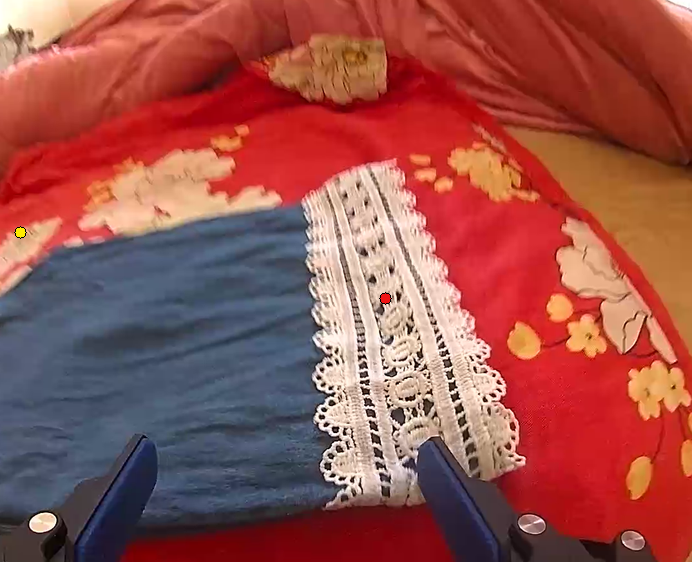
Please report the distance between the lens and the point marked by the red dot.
7.1 inches
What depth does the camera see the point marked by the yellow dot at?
14.9 inches
